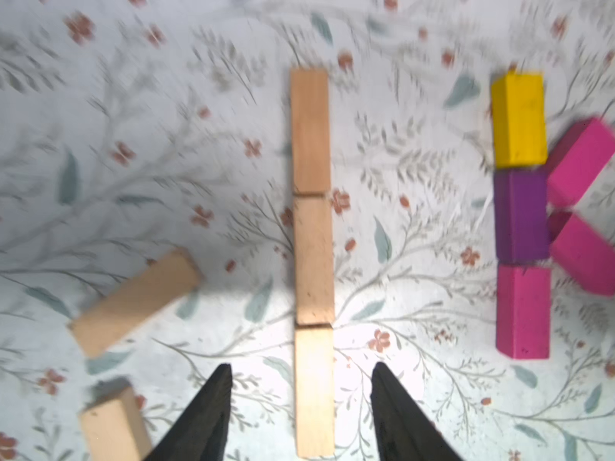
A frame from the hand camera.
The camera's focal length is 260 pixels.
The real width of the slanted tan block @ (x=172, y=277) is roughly 2.4 cm.
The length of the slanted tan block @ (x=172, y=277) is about 7.8 cm.
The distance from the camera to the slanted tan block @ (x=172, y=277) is 15.5 cm.
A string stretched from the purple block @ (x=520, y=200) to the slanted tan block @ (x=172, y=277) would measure 23.3 cm.
